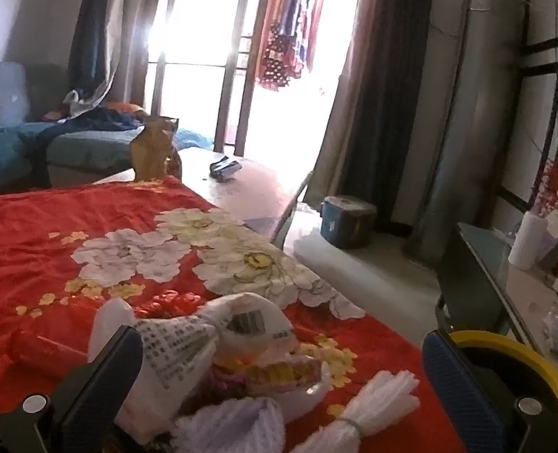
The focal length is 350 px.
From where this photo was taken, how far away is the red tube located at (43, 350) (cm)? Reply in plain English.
Seen from the camera, the red tube located at (43, 350) lies at a depth of 22.2 cm.
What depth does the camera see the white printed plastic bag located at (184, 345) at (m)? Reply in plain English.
The depth of the white printed plastic bag located at (184, 345) is 0.189 m.
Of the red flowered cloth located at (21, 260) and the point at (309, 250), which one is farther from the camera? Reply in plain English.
Checking the point at (309, 250) against the red flowered cloth located at (21, 260), the farther from the camera turns out to be the point at (309, 250).
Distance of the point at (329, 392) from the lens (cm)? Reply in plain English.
From the lens, the point at (329, 392) is about 27.7 cm away.
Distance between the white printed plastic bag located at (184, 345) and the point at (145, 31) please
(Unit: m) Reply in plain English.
From the white printed plastic bag located at (184, 345) to the point at (145, 31) it is 2.989 m.
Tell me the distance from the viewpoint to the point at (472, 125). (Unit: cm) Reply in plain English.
The distance from the camera to the point at (472, 125) is 162.5 cm.
